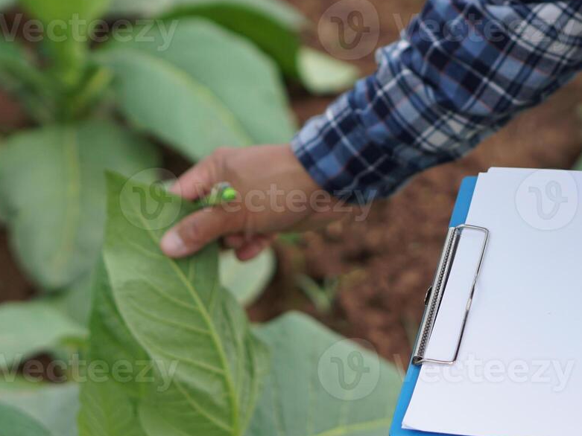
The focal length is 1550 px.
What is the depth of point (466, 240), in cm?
106.3
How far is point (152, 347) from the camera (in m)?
1.11
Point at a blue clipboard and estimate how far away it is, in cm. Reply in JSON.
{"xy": [411, 368], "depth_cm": 98.4}
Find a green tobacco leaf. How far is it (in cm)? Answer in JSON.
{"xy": [183, 364], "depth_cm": 112.7}
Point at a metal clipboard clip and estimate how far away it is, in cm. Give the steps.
Position in the image: (441, 289)
Endpoints: (422, 363), (468, 225)
Span in pixels = sqrt((468 - 422)^2 + (363 - 225)^2) = 145 px
True span: about 9.6 cm
Depth = focal length * true span / span in pixels = 1550 * 9.6 / 145 = 102.6 cm
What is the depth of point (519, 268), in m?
1.04
